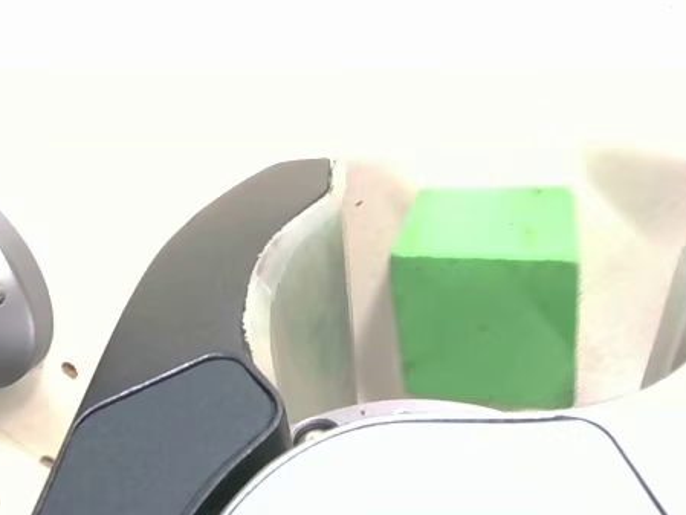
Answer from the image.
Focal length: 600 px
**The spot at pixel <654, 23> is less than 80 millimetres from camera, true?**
Nope

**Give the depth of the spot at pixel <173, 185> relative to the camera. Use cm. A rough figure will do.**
~19 centimetres

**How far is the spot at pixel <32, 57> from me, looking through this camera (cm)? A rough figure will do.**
~19 centimetres

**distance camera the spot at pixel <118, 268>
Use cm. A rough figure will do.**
~22 centimetres

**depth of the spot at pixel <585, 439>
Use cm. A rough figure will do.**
~6 centimetres

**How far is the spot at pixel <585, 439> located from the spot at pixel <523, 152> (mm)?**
~108 millimetres

